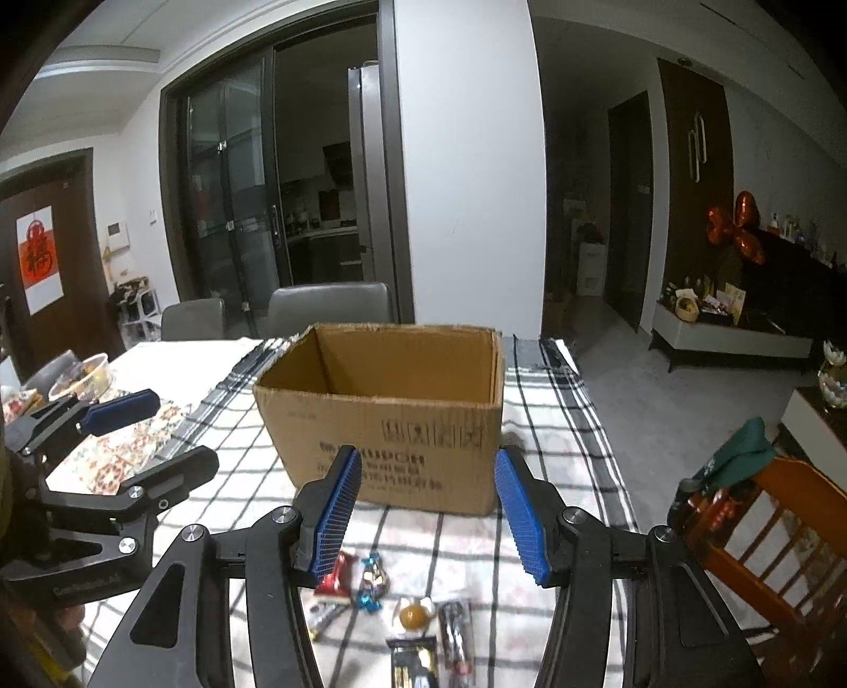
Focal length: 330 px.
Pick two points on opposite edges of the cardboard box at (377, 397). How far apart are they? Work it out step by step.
True size ~ 20.2 cm
Edge pixels: (370, 501), (383, 325)
Size in pixels = sqrt((383 - 370)**2 + (501 - 325)**2) = 176 px
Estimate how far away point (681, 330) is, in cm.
163.4
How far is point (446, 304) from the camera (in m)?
1.475
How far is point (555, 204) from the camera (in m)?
3.071
